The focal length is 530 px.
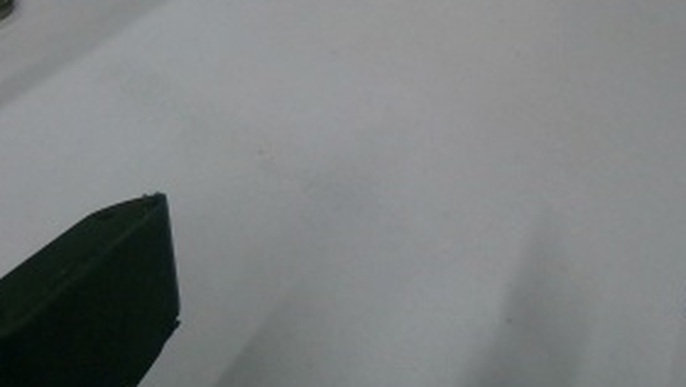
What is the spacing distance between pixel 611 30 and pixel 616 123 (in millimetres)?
58

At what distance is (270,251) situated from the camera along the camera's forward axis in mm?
136

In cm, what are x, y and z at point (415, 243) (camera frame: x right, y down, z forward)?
(1.9, 1.3, 14.1)

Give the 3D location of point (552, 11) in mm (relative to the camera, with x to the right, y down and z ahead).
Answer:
(88, -76, 214)

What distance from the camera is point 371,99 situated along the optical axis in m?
0.172

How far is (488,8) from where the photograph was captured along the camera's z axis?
210mm

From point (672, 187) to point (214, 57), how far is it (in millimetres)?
154

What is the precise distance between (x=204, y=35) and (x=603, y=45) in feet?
0.501

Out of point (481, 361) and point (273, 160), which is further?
point (273, 160)

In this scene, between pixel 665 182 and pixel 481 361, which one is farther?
pixel 665 182

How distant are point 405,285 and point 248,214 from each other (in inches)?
1.76

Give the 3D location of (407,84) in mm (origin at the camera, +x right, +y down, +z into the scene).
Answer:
(22, -37, 178)

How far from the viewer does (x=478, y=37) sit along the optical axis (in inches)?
7.77

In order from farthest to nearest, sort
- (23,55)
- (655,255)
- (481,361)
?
(23,55) → (655,255) → (481,361)

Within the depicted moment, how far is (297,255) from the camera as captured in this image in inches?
5.35

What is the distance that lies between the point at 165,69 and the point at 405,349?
11.3cm

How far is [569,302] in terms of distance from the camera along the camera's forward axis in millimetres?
134

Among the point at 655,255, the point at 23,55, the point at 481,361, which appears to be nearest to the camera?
the point at 481,361

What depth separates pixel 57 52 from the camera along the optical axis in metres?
0.171

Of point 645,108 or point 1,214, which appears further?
point 645,108

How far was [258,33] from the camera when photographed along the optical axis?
186 mm

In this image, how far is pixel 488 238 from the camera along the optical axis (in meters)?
0.144

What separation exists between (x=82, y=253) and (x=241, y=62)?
117mm
